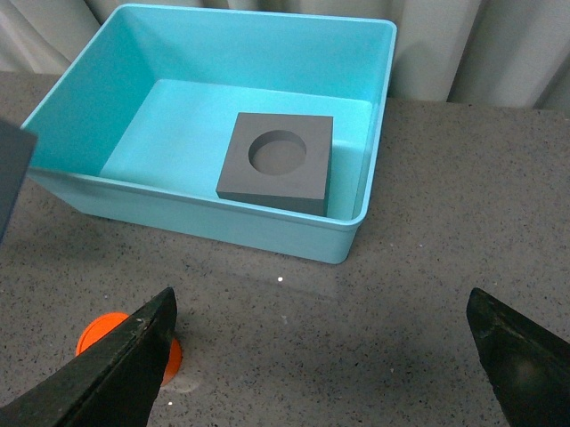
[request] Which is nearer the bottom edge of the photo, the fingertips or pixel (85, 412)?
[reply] pixel (85, 412)
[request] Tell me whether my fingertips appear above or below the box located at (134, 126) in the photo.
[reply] below
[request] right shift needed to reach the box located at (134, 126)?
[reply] no
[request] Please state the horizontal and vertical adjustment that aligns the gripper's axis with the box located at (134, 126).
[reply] 203 mm left and 55 mm down
